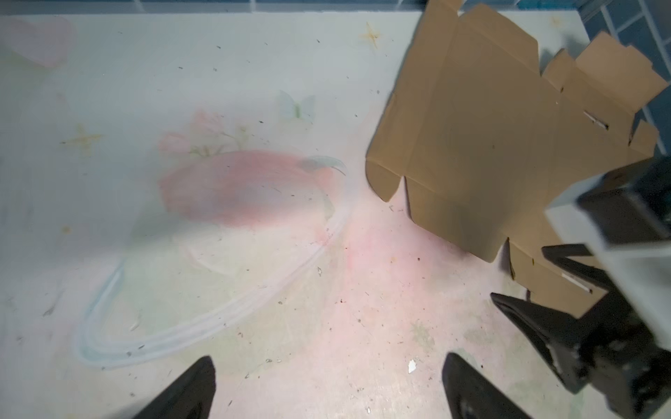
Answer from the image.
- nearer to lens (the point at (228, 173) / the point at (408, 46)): point at (228, 173)
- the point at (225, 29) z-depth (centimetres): 25.7
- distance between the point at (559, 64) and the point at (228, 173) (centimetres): 53.5
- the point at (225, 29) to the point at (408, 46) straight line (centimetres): 23.1
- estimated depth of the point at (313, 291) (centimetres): 23.5
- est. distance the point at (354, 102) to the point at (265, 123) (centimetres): 11.0
